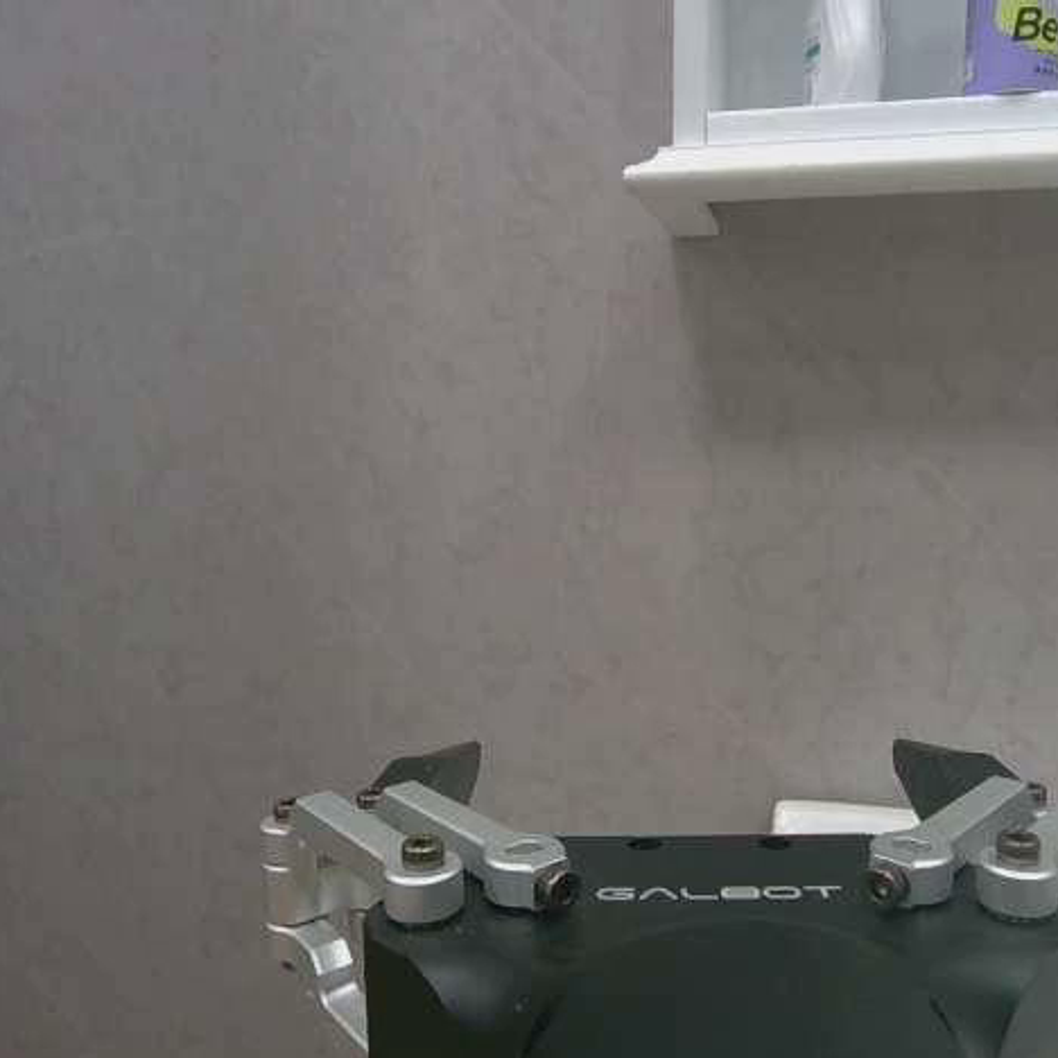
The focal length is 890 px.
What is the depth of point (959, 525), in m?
0.548
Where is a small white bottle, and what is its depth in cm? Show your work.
Location: (848, 73)
Edges: (805, 51), (882, 51)
Span in pixels = 882 - 805 = 77 px
True span: about 4.3 cm
Distance from the camera = focal length * true span / span in pixels = 890 * 4.3 / 77 = 49.7 cm
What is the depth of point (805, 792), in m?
0.588
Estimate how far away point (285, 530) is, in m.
0.620
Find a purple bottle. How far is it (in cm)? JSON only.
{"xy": [1013, 35], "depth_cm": 45.9}
